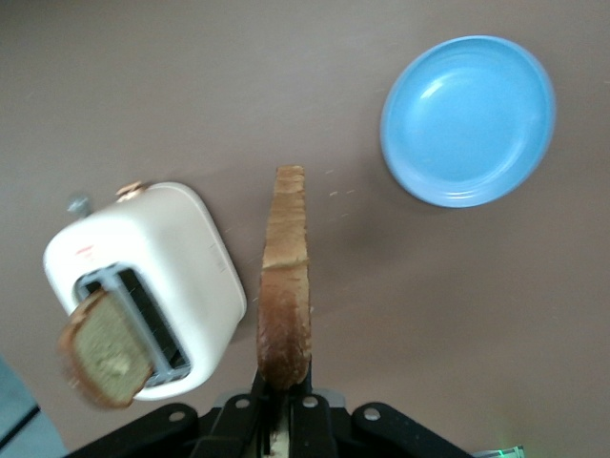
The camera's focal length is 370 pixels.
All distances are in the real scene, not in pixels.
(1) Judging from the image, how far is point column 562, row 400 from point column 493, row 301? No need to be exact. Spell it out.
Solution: two hundred nineteen millimetres
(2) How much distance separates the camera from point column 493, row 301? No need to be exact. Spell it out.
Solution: five hundred thirty-seven millimetres
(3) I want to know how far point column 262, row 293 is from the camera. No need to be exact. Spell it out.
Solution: one hundred thirty-one millimetres
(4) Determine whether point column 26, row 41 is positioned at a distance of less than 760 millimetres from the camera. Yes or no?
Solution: yes
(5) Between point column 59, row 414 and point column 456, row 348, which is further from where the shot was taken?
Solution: point column 59, row 414
